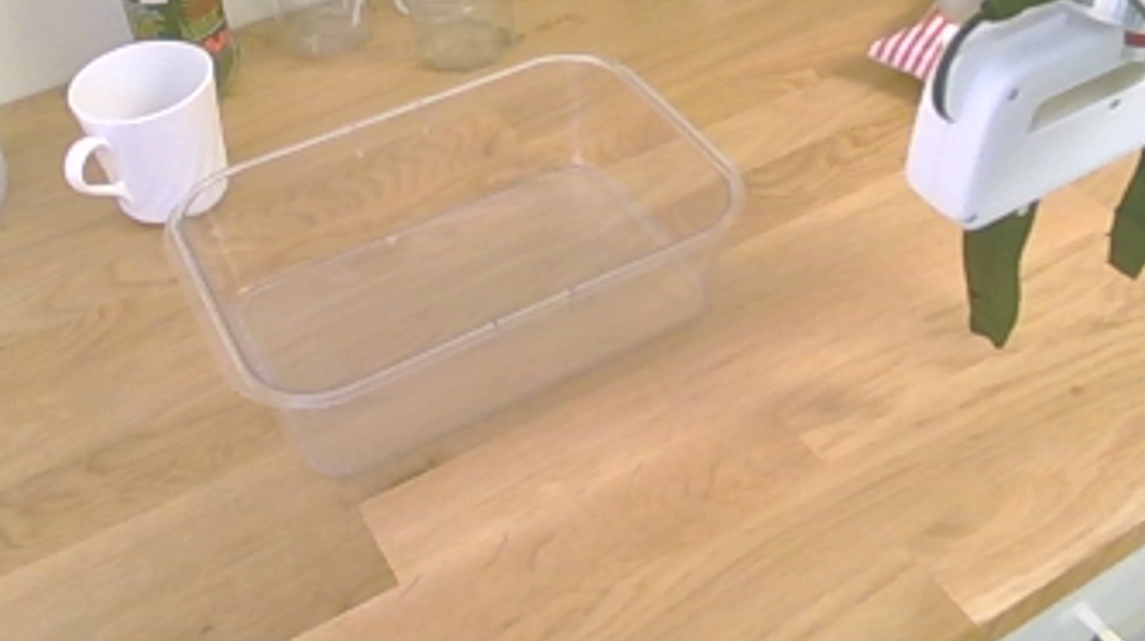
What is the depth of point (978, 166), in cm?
51.0
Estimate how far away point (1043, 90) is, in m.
0.51
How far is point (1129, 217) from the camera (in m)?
0.63
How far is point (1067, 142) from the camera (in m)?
0.53
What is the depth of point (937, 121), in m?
0.52
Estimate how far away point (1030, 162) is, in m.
0.53
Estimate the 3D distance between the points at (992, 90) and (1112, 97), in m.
0.07
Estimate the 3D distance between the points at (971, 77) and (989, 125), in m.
0.02
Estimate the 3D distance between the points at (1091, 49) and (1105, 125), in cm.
4.6
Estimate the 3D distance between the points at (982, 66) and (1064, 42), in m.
0.03
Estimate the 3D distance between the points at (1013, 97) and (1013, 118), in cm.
1.1
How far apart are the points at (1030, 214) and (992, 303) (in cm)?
5.6
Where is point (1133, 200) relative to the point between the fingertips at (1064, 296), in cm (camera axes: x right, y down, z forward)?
3.0, -4.5, -0.4
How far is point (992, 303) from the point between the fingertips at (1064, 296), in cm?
5.7
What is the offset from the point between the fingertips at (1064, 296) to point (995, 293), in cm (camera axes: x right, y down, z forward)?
-4.6, -0.7, -4.2
